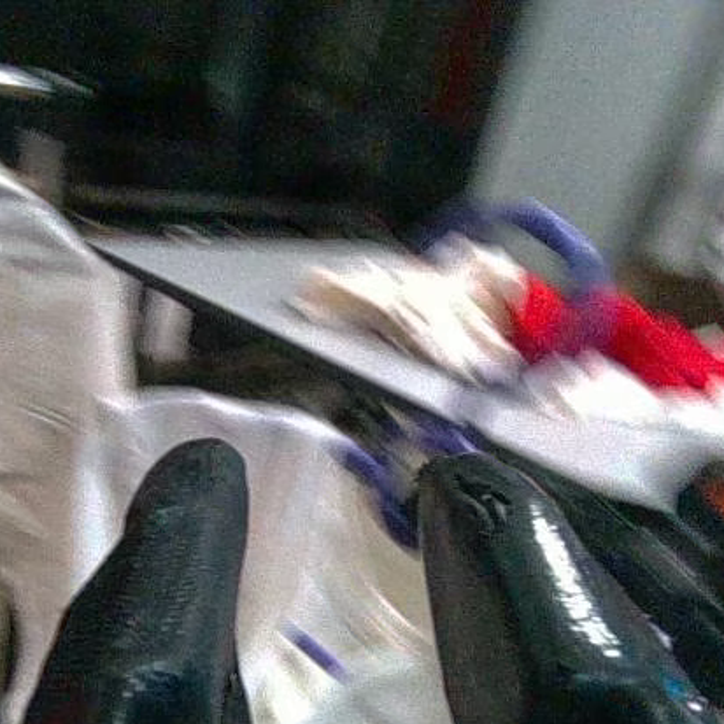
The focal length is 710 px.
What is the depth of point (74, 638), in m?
0.064
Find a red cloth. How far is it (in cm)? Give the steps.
Position in the image: (658, 349)
Edges: (643, 379), (656, 314)
Apparent size = √((656 − 643)² + (379 − 314)²) = 66 px
Actual size ≈ 8.2 cm
Depth = focal length × actual size ÷ apparent size = 710 × 8.2 ÷ 66 = 88.2 cm
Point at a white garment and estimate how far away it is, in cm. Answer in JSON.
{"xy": [27, 342], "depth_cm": 62.6}
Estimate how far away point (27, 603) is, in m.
0.718
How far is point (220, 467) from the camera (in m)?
0.089
